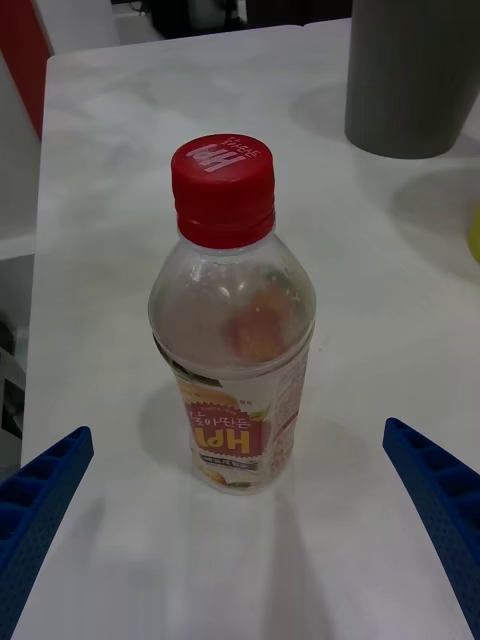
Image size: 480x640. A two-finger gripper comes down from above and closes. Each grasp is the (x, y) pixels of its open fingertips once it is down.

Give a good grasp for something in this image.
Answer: [[145, 263], [309, 256]]

